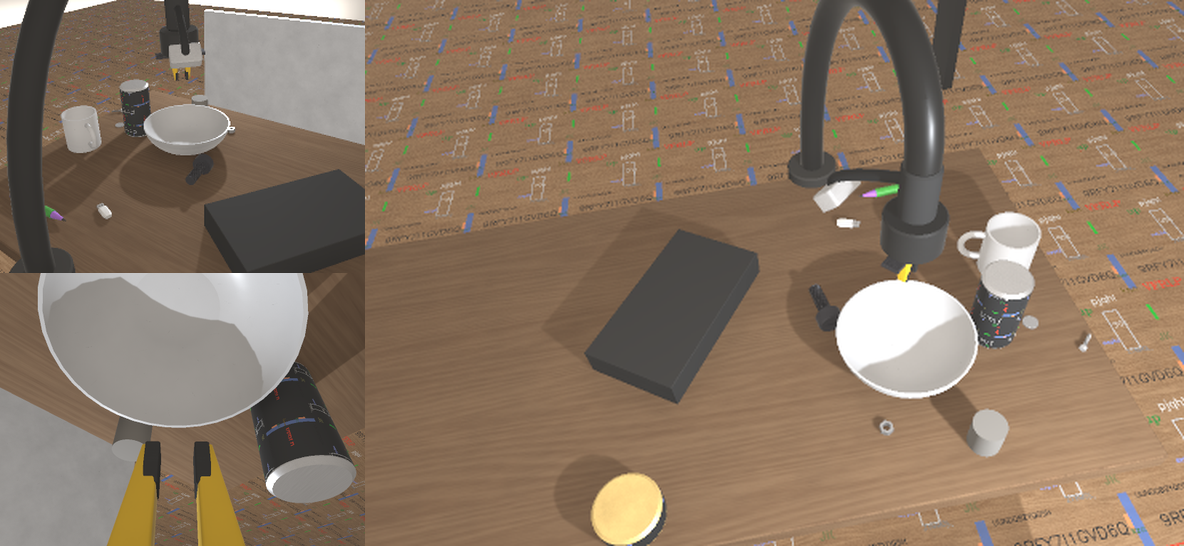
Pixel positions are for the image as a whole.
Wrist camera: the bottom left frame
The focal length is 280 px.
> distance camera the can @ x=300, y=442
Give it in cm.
Around 21 centimeters
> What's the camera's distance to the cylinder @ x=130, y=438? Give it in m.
Around 0.30 meters
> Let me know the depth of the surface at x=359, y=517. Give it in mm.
Around 2088 millimeters
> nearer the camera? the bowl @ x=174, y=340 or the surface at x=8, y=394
The bowl @ x=174, y=340
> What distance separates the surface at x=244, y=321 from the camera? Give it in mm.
Around 239 millimeters
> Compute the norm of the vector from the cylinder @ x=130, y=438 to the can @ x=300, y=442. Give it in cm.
Around 18 centimeters
